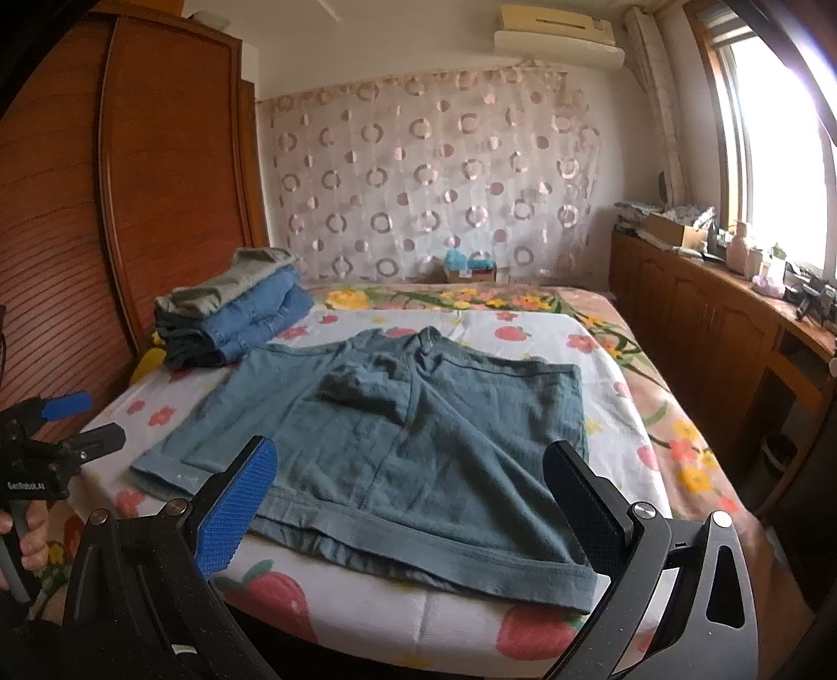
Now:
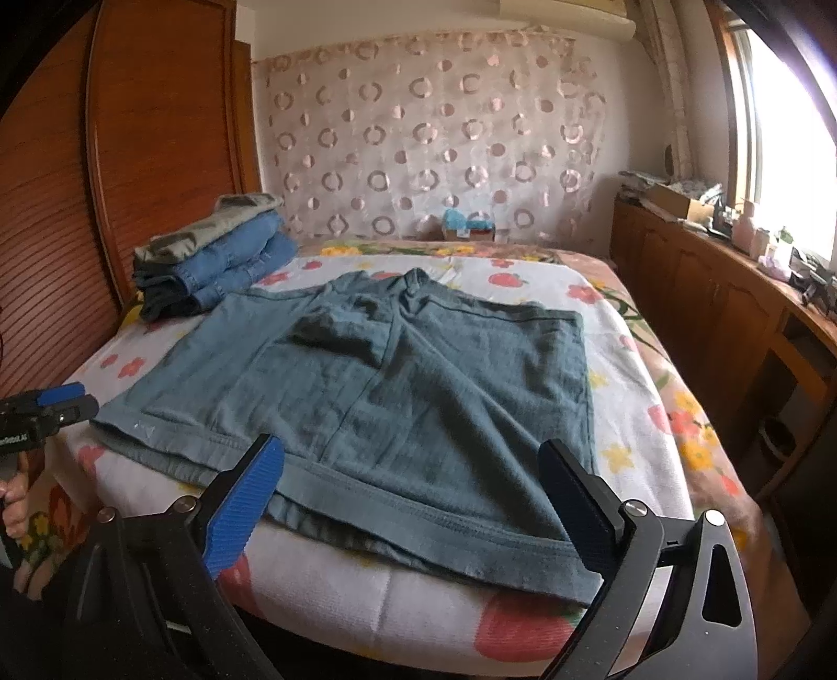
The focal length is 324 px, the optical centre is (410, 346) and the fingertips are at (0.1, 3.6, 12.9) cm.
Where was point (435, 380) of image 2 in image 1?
[454, 436]
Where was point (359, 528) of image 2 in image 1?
[399, 561]
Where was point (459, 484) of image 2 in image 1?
[478, 522]
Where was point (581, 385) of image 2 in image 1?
[578, 433]
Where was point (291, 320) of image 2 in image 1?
[317, 378]
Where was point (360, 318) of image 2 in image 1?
[382, 378]
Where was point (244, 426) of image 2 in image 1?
[287, 478]
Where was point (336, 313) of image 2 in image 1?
[361, 374]
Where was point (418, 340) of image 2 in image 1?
[436, 398]
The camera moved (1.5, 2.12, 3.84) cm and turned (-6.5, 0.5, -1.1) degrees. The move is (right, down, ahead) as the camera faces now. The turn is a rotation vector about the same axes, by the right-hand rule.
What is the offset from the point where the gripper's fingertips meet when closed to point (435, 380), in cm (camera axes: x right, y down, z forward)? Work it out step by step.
In image 1: (454, 436)
Lens distortion: too large to triangulate
Depth by eye ≈ 22.3 cm
Right of the camera = (x − centre x) × depth ÷ focal length = (435 − 410) × 22.3 ÷ 324 = 1.7 cm
Down from the camera = (y − centre y) × depth ÷ focal length = (380 − 346) × 22.3 ÷ 324 = 2.3 cm
From the fingertips = (right, down, depth) − fingertips = (1.7, 2.3, 22.3) − (0.1, 3.6, 12.9) = (1.6, -1.3, 9.4) cm
Between the fingers? no
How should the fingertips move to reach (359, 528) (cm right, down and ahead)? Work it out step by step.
In image 1: (399, 561)
Lens distortion: too large to triangulate
Depth by eye ≈ 13.9 cm
Right of the camera ≈ -2.5 cm
Down from the camera ≈ 8.9 cm
From the fingertips = (right, down, depth) − fingertips = (-2.5, 8.9, 13.9) − (0.1, 3.6, 12.9) = (-2.6, 5.3, 1.0) cm
Between the fingers? no
